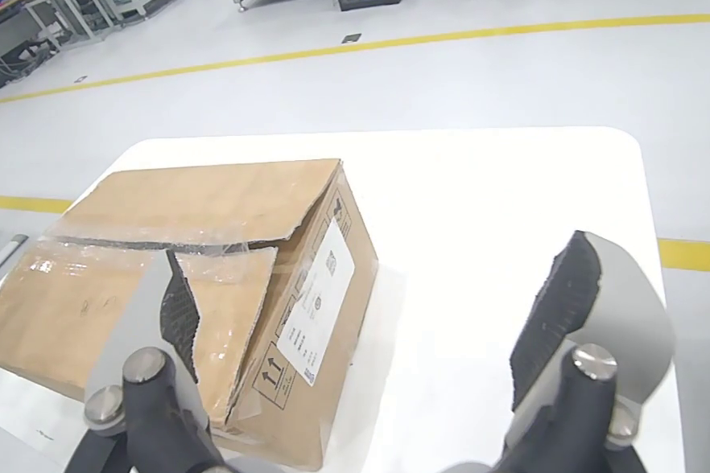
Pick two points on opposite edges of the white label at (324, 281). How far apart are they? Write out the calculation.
Real span: about 12.5 cm
Edges: (294, 366), (342, 235)
Span in the image = sqrt((342 - 294)^2 + (366 - 235)^2) = 140 px
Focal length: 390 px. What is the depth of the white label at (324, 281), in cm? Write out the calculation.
Distance = focal length * real span / span in the image = 390 * 12.5 / 140 = 34.8 cm
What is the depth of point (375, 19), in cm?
262.3
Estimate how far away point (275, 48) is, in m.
2.717
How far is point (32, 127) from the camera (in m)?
2.877
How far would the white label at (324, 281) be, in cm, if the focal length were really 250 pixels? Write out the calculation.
Distance = focal length * real span / span in the image = 250 * 12.5 / 140 = 22.3 cm
